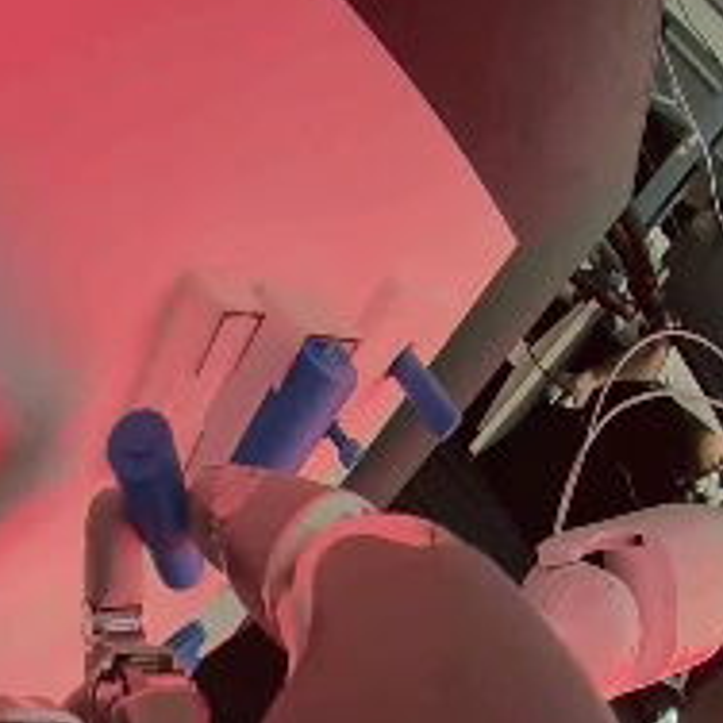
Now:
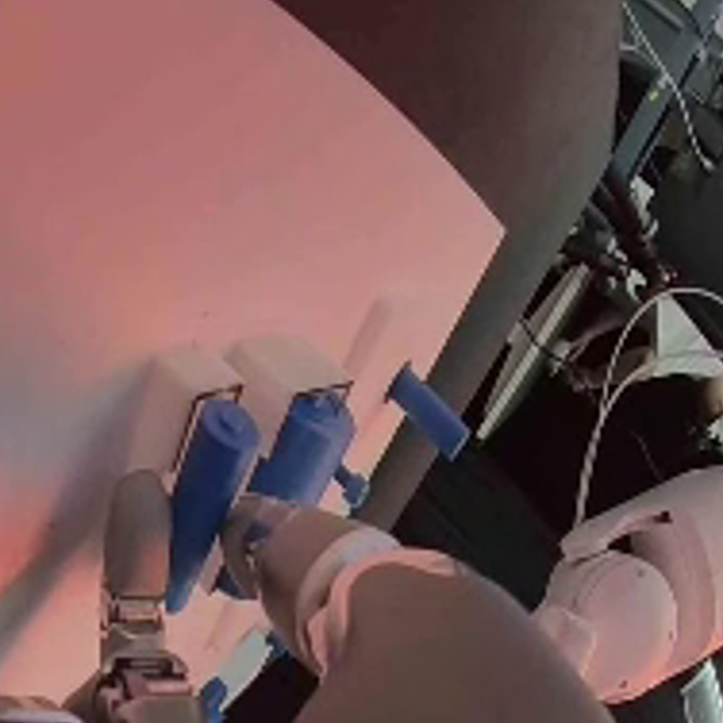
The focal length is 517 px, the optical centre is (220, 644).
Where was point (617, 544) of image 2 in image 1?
[590, 557]
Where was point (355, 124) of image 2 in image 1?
[388, 109]
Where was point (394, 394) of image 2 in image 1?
[396, 371]
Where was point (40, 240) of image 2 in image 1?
[115, 142]
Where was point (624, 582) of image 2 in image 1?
[593, 592]
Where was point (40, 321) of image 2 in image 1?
[102, 212]
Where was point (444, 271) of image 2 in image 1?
[454, 265]
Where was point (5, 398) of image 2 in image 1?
[62, 273]
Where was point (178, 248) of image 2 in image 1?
[224, 180]
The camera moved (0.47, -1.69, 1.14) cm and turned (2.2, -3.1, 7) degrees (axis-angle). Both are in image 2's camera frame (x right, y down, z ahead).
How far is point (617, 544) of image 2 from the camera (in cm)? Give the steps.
Same point in image 1: (590, 557)
Lens distortion: too large to triangulate
Depth by eye ≈ 32.8 cm
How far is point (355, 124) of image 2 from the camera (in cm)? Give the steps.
Same point in image 1: (388, 109)
Lens distortion: too large to triangulate
Depth by eye ≈ 10.4 cm
